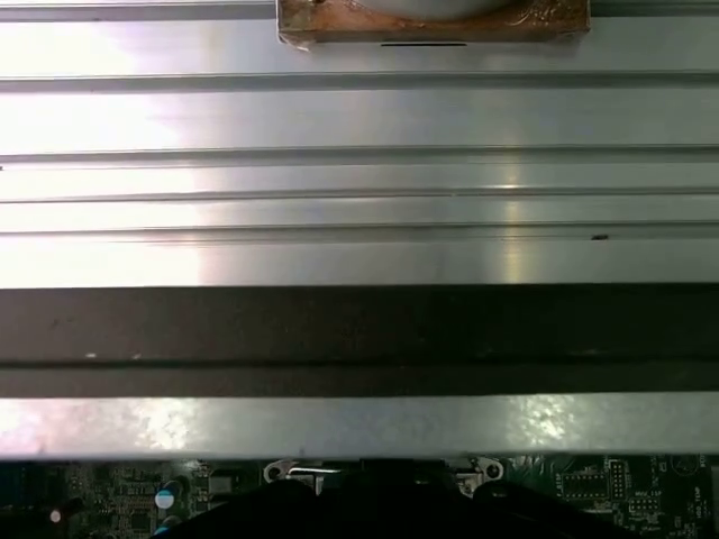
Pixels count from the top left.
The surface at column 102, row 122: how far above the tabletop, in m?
0.000
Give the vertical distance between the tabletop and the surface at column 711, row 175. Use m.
0.000
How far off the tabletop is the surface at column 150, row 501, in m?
0.039
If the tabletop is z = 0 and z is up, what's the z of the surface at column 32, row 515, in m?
0.042
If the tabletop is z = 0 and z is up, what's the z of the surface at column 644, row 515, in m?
0.040
